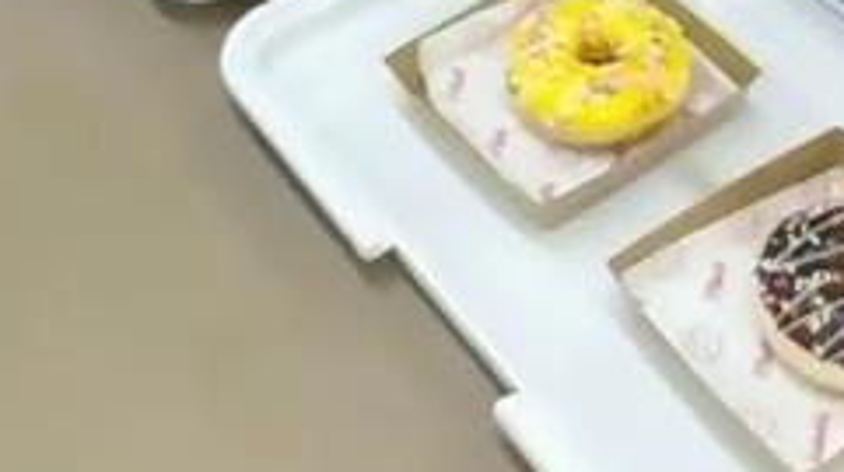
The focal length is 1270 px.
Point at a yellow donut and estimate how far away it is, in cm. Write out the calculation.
Pixel: (597, 61)
Edges: (509, 69), (688, 69)
Span in pixels = 688 - 509 = 179 px
Physical span ≈ 8.9 cm
Distance = focal length · physical span / span in pixels = 1270 · 8.9 / 179 = 63.1 cm
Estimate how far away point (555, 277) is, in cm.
58.0
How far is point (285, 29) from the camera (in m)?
0.674
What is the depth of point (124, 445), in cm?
55.6
